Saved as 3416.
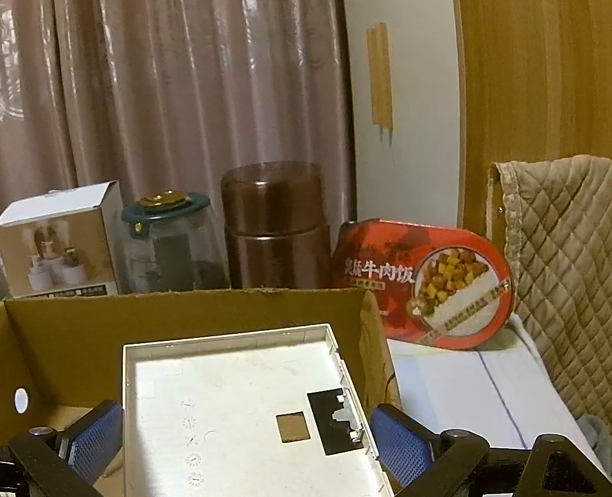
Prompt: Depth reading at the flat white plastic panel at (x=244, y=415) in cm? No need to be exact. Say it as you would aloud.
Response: Fourteen centimetres.

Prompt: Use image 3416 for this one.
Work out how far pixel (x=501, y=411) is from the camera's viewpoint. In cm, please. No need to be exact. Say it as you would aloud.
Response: Thirty-seven centimetres.

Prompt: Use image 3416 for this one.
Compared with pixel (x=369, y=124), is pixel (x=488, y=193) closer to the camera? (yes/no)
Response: Yes.

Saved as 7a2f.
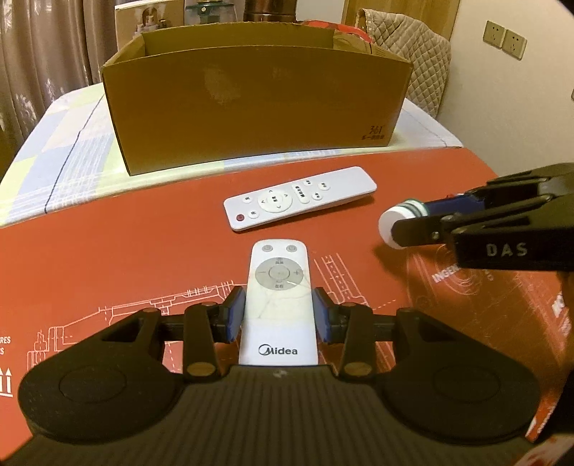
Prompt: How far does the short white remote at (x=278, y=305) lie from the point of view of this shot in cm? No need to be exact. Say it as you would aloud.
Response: Fifteen centimetres.

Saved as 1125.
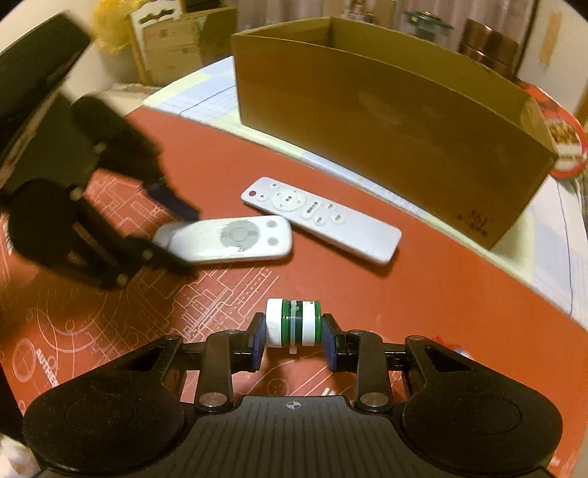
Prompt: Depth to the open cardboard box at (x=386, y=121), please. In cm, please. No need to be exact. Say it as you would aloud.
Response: Twenty-one centimetres.

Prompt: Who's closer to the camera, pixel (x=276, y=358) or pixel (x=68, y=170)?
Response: Pixel (x=68, y=170).

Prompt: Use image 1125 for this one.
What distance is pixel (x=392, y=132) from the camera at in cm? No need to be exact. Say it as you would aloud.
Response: Twenty-one centimetres.

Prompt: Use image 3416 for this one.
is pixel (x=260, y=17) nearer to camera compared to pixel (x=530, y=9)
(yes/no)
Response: No.

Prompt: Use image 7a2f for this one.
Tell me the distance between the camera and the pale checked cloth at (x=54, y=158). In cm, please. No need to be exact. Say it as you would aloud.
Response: Twenty-eight centimetres.

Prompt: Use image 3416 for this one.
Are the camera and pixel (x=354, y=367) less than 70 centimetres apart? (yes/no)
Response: Yes.

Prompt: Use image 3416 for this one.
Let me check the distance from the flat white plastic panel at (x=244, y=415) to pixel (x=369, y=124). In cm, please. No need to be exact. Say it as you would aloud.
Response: One hundred three centimetres.

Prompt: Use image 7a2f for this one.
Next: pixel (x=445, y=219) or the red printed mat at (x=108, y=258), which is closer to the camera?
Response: Pixel (x=445, y=219).

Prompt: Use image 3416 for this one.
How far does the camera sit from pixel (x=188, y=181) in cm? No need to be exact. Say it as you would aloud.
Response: One hundred thirty-seven centimetres.

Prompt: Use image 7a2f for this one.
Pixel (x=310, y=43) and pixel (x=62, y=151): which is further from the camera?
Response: Pixel (x=310, y=43).

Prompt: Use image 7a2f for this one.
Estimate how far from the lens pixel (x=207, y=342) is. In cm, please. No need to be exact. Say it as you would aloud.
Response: Eight centimetres.

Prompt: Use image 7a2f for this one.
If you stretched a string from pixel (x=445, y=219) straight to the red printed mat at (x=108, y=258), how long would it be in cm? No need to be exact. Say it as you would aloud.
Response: Twenty-five centimetres.

